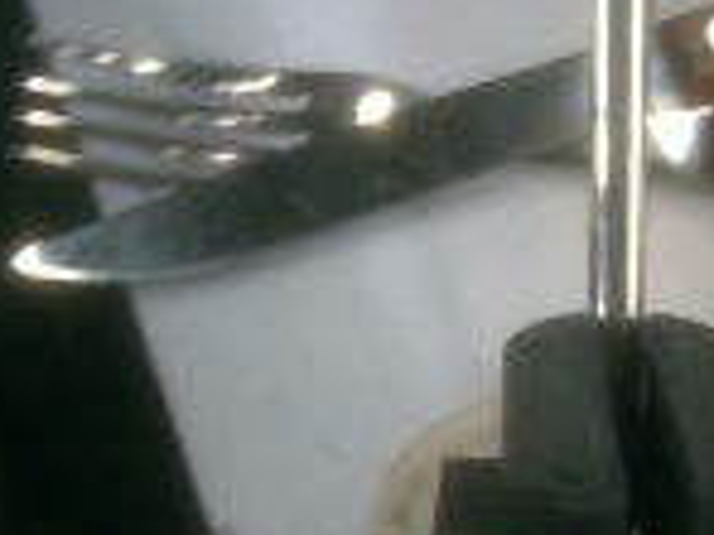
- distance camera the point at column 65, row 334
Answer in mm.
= 226
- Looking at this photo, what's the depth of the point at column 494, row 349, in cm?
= 16.6
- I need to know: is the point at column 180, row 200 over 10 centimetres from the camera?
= yes
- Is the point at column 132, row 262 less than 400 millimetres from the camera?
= yes
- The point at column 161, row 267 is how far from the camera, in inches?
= 6.7
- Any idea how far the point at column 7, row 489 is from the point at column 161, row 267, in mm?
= 80
